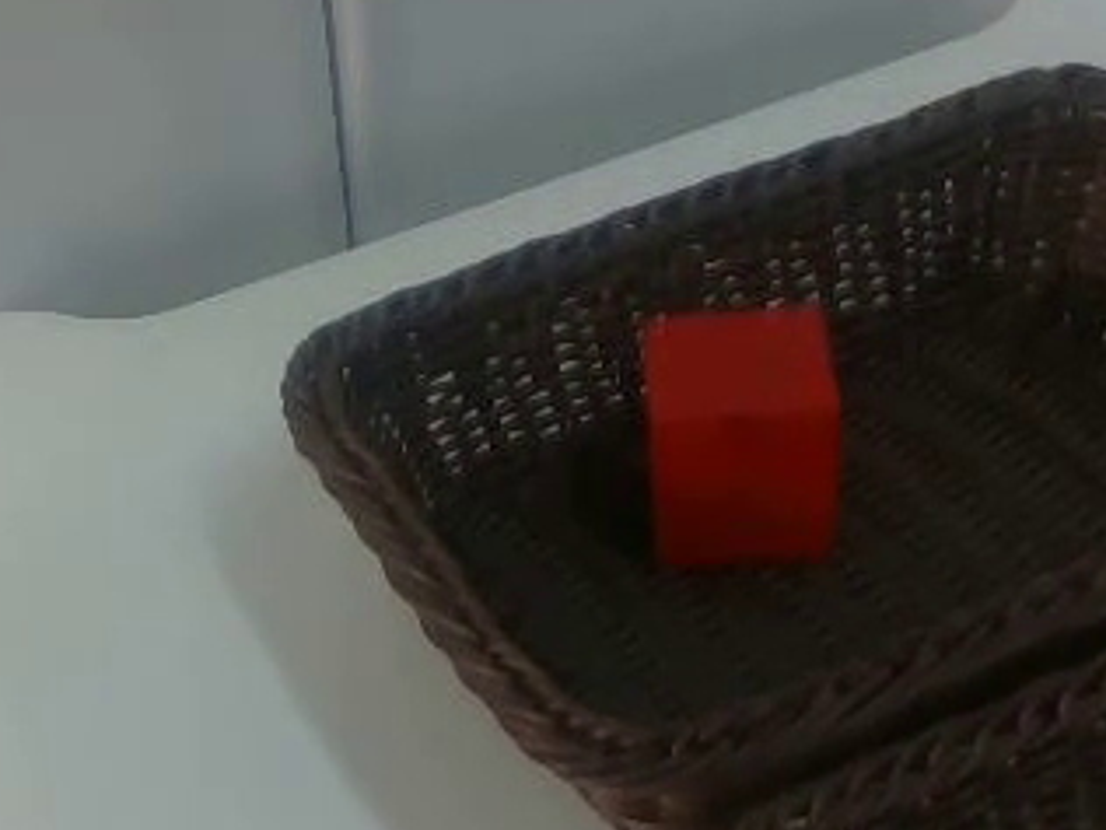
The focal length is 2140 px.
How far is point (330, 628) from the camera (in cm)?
61.5
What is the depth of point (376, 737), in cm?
58.6
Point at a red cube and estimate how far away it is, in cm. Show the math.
Location: (747, 411)
Endpoints: (736, 314), (753, 562)
Span in pixels = √((753 − 736)² + (562 − 314)²) = 249 px
Physical span ≈ 6.7 cm
Distance = focal length × physical span ÷ span in pixels = 2140 × 6.7 ÷ 249 = 57.6 cm
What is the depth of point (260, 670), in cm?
60.5
